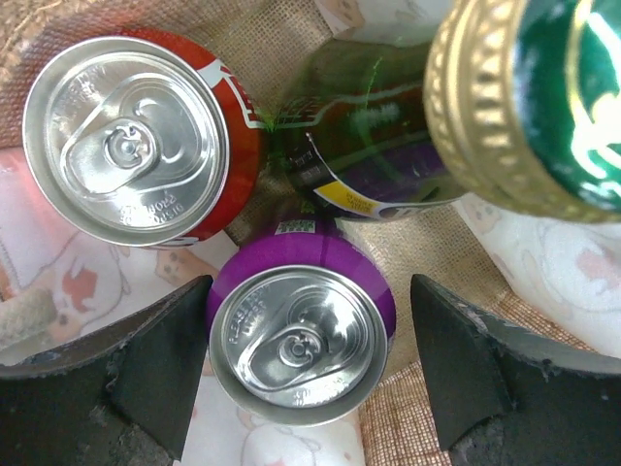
How far from the camera would you say pixel (17, 101) is? No need to be exact.
Answer:
9 cm
Which one is deeper in the image, pixel (124, 428) or pixel (341, 345)?
Answer:
Pixel (341, 345)
How far is pixel (73, 104) from where the picture was taken? No need to be exact.
Answer:
9 cm
Which is nearer in depth, pixel (148, 156) or pixel (112, 412)?
Answer:
Pixel (112, 412)
I need to know if pixel (519, 391) is closer than 3 cm to the camera.
Answer:
No
